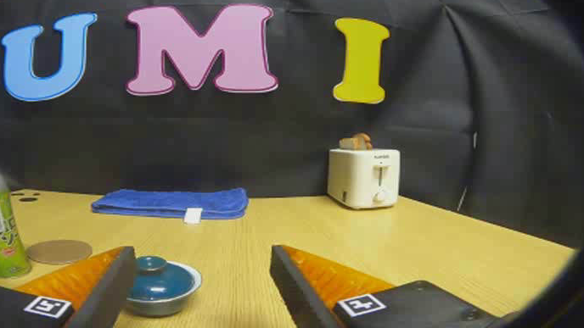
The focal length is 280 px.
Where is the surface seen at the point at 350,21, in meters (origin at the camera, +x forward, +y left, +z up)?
(0.560, -0.168, 0.371)

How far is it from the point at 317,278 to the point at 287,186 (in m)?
0.56

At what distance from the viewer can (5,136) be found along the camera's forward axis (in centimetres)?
40.4

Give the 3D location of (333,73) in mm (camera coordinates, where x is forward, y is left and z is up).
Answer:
(597, -107, 231)

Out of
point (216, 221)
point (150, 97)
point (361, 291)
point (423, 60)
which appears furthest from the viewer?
point (423, 60)

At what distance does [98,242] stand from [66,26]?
61.4 centimetres

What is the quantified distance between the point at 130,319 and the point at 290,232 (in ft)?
0.94

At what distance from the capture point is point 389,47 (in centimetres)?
59.9

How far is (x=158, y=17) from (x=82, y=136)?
0.38 meters

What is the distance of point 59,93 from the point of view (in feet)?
1.51

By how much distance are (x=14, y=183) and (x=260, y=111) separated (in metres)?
0.71

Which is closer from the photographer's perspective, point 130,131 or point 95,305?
point 95,305

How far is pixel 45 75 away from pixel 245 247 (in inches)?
26.51

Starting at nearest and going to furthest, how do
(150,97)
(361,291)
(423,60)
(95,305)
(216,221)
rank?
1. (95,305)
2. (361,291)
3. (216,221)
4. (150,97)
5. (423,60)

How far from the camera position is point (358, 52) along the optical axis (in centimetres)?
58.9

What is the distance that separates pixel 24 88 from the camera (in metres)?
0.42

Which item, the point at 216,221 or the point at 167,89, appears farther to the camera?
the point at 167,89

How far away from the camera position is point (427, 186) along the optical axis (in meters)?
0.73

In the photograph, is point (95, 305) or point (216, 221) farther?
point (216, 221)

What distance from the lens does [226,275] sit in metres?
0.25

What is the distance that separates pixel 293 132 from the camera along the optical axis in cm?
63.1

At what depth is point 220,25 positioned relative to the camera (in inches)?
19.92

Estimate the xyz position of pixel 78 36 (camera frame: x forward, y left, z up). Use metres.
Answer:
(0.434, 0.488, 0.361)
